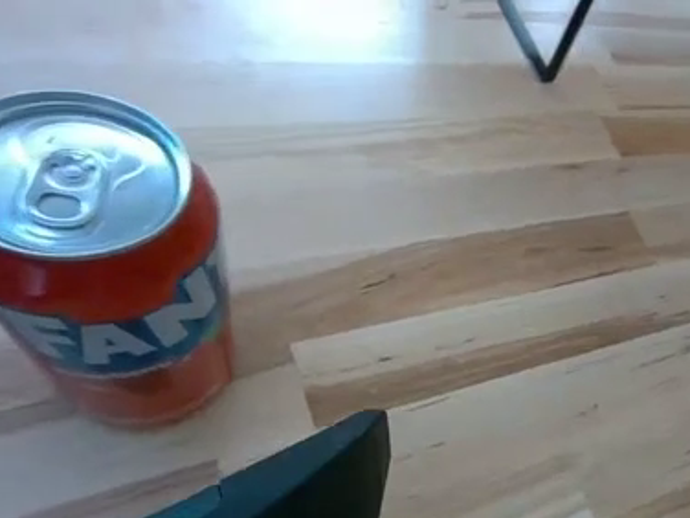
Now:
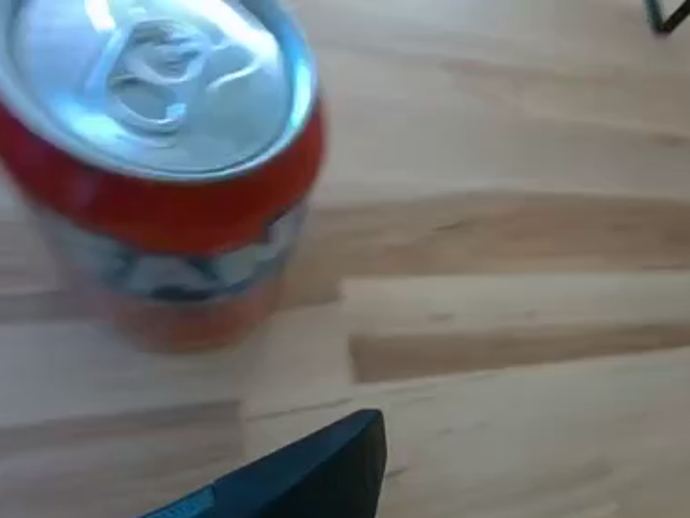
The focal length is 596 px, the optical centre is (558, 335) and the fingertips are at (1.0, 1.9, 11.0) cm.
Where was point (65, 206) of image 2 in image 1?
[14, 298]
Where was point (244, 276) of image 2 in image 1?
[181, 337]
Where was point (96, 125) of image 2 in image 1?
[28, 232]
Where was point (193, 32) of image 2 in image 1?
[88, 153]
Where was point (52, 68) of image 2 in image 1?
out of view
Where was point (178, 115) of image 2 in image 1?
[88, 211]
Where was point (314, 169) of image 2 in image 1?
[213, 233]
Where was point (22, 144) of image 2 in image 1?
out of view
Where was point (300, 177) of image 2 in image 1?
[198, 239]
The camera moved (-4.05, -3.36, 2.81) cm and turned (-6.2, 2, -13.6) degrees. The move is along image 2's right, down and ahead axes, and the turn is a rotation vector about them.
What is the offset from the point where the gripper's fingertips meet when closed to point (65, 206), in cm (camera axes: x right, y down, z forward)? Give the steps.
Match in image 1: (14, 298)
Lens distortion: small
Corrected for the turn = (14, 298) rotated by (6.2, -2, 13.6) degrees = (-6, 93)
Disparity in y = 93 - 206 = -113 px
Pixels from centre = 93 - 335 = -242 px
Depth = (focal length · move down - pixels from centre · move ahead) / disparity = (596 · (-3.36) - (-242) · 2.81) / (-113) = (-2002.56 - (-680.02)) / (-113) = -1322.54 / (-113) = 11.7 cm
Right of the camera = (x - centre x) · depth / focal length = (65 - 558) · 11.7 / 596 = -9.7 cm
Down from the camera = (y - centre y) · depth / focal length = (206 - 335) · 11.7 / 596 = -2.5 cm
Offset = (right, down, depth) - fingertips = (-9.7, -2.5, 11.7) - (1.0, 1.9, 11.0) = (-10.7, -4.4, 0.7) cm
Between the fingers? no
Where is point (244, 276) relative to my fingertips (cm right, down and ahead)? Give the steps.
Match in image 1: (181, 337)
Lens distortion: small
Corrected for the turn = (181, 337) rotated by (6.2, -2, 13.6) degrees = (164, 177)
Disparity in y = 177 - 276 = -99 px
Pixels from centre = 177 - 335 = -158 px
Depth = (focal length · move down - pixels from centre · move ahead) / disparity = (596 · (-3.36) - (-158) · 2.81) / (-99) = (-2002.56 - (-443.98)) / (-99) = -1558.58 / (-99) = 15.7 cm
Right of the camera = (x - centre x) · depth / focal length = (244 - 558) · 15.7 / 596 = -8.3 cm
Down from the camera = (y - centre y) · depth / focal length = (276 - 335) · 15.7 / 596 = -1.6 cm
Offset = (right, down, depth) - fingertips = (-8.3, -1.6, 15.7) - (1.0, 1.9, 11.0) = (-9.3, -3.5, 4.7) cm
Between the fingers? no
